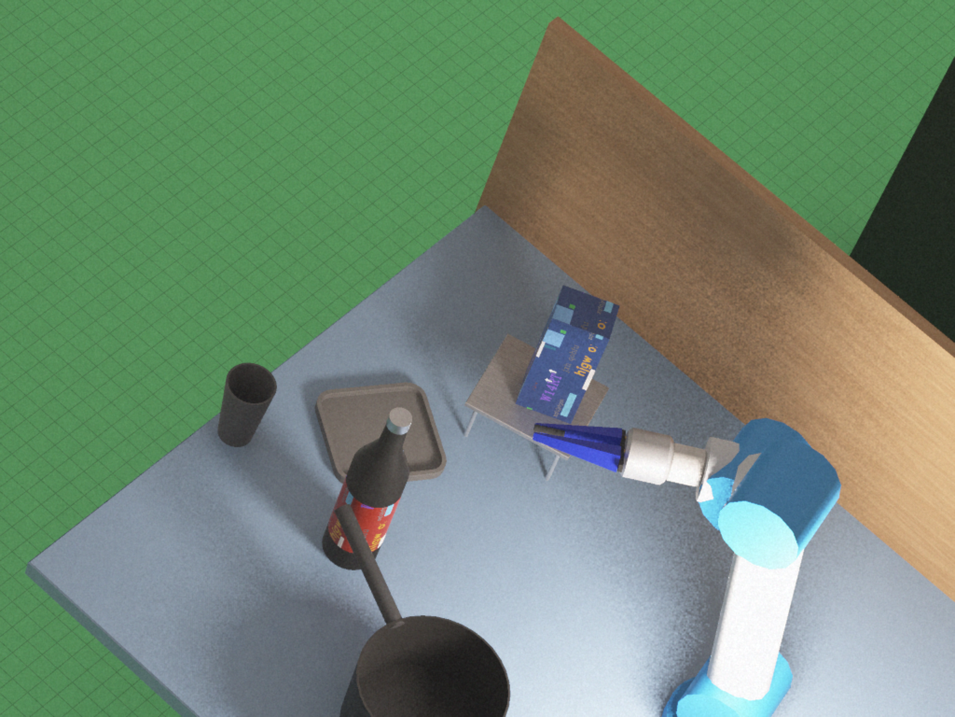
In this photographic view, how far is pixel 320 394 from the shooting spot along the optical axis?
16.874 feet

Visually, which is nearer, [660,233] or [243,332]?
[660,233]

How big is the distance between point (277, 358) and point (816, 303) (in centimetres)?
132.6

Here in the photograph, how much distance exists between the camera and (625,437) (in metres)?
4.79

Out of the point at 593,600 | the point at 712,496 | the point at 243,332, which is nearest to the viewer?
the point at 712,496

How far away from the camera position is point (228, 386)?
4.99 meters

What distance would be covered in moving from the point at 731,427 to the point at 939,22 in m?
1.87

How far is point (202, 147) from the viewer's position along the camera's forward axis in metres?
6.37

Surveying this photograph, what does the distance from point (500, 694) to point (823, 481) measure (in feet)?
1.76

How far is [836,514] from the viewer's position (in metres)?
5.25

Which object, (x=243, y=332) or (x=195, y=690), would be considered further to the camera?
(x=243, y=332)

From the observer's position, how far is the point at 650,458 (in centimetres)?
475.6

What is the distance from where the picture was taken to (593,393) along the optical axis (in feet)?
16.96

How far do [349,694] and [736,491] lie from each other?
22.98 inches

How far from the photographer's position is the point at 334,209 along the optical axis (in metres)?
6.36

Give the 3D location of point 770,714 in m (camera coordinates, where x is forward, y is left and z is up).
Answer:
(4.902, -0.378, -0.458)

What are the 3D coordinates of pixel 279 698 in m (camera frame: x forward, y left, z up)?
(4.864, 0.253, -0.435)
